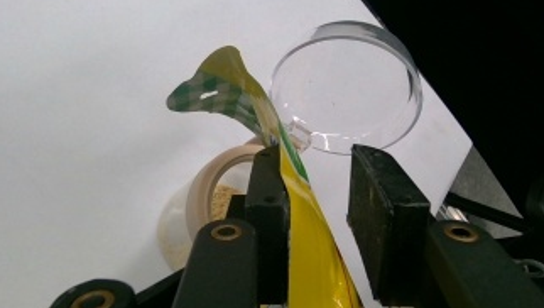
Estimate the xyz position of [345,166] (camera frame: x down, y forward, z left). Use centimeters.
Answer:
(1.3, 37.2, -7.5)

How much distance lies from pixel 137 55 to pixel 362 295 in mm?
291

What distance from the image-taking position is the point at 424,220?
0.247 ft

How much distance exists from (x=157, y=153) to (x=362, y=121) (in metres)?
0.161

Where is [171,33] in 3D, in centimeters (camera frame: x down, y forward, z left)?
(-10.5, 32.7, 8.7)

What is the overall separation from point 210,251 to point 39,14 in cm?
29.0

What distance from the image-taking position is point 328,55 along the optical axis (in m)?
0.183

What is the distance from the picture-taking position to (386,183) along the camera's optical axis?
0.085m

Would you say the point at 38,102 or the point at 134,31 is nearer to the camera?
the point at 38,102

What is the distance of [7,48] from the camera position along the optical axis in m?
0.262

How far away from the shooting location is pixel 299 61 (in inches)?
7.39

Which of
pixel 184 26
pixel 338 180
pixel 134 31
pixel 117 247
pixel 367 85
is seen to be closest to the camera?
pixel 367 85

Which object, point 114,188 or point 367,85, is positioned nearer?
point 367,85

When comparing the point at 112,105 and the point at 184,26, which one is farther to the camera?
the point at 184,26

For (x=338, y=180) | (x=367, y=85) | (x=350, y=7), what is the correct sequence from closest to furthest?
(x=367, y=85) → (x=338, y=180) → (x=350, y=7)

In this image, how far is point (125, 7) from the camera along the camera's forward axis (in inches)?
12.35

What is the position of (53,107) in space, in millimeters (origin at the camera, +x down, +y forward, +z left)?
(-32, 263, 153)

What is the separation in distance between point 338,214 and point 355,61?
0.199 metres

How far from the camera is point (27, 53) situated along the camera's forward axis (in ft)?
0.873

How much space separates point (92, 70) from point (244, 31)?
0.147 metres

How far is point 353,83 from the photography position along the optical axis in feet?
0.644

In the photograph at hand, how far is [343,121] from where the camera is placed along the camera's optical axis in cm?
21.4

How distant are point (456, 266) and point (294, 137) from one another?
0.165 metres
